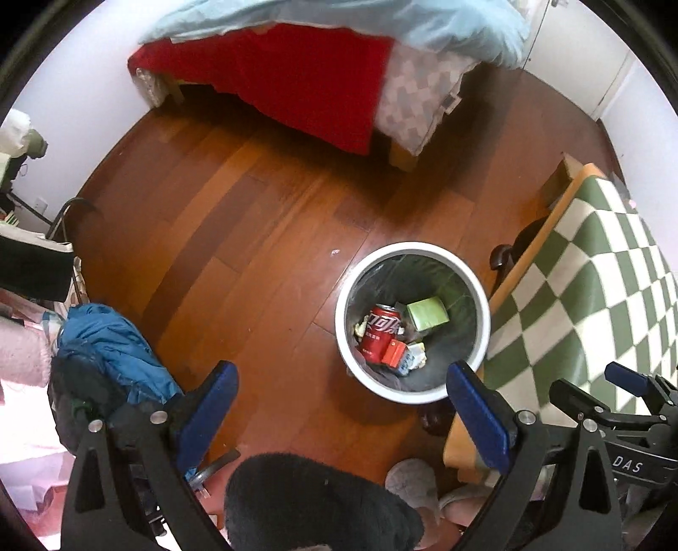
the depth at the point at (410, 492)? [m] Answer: 0.441 metres.
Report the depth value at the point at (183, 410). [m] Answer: 0.073 metres.
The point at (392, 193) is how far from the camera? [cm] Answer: 74.5 centimetres.
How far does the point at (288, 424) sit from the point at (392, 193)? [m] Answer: 0.705 metres.
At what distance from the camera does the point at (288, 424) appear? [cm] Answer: 56.6 centimetres.
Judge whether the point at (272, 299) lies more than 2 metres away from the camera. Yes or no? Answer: No.
